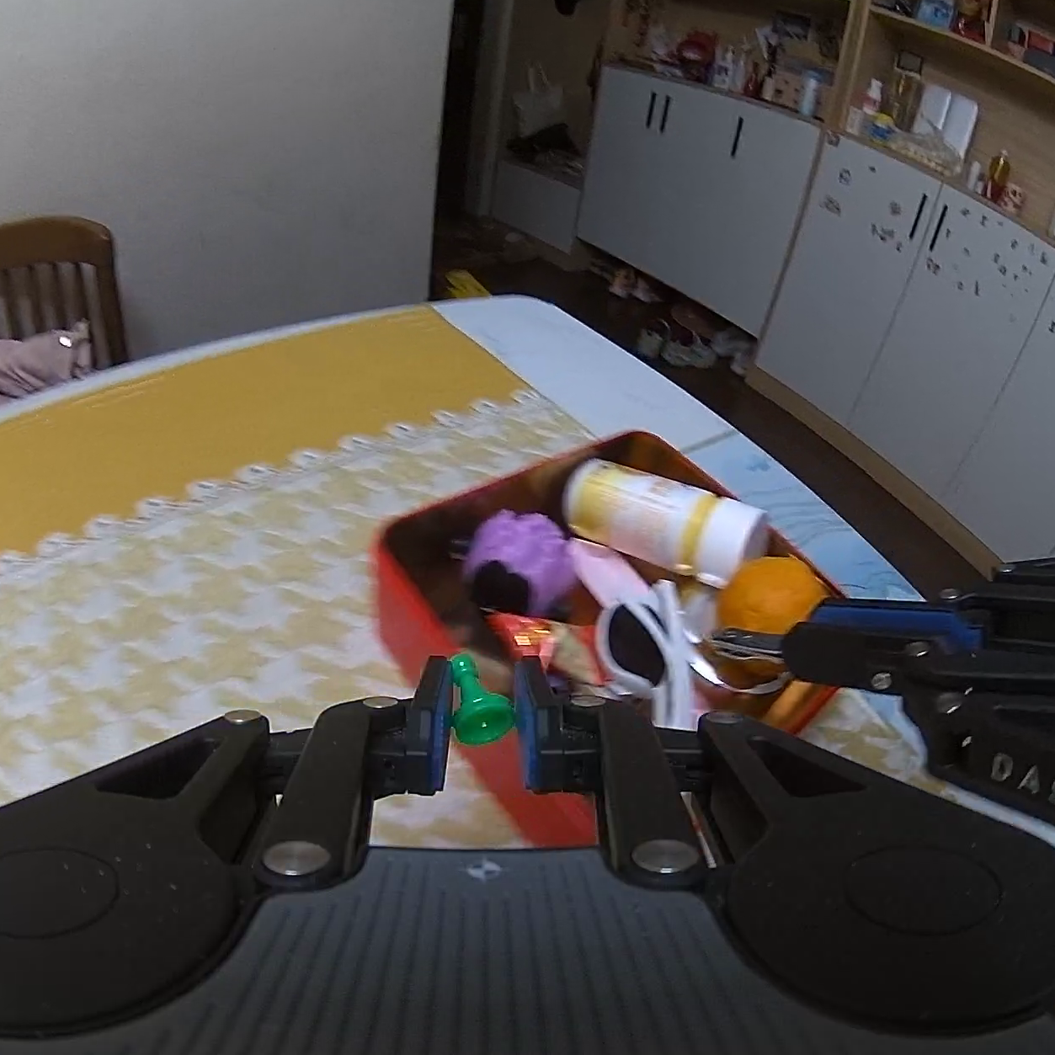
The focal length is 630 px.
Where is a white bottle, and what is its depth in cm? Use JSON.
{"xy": [661, 517], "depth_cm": 30.4}
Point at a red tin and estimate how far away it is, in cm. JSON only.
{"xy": [404, 626], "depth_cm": 26.6}
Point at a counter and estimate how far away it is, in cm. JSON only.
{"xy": [780, 109], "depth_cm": 153.7}
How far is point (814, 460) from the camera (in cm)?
180.0
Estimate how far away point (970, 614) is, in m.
0.142
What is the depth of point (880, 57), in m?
1.263
